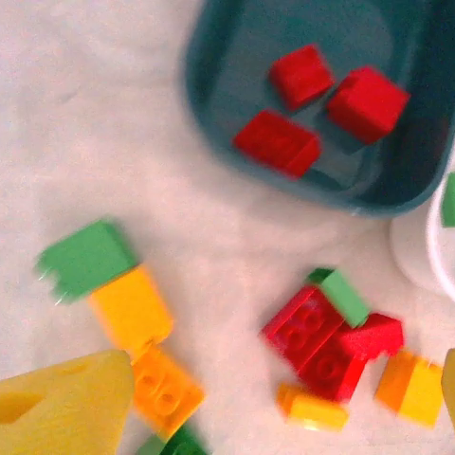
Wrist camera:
Operator: width of the red plastic building brick near (300, 75)? Measure in cm. Answer in JSON.
Robot: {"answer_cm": 3.7}
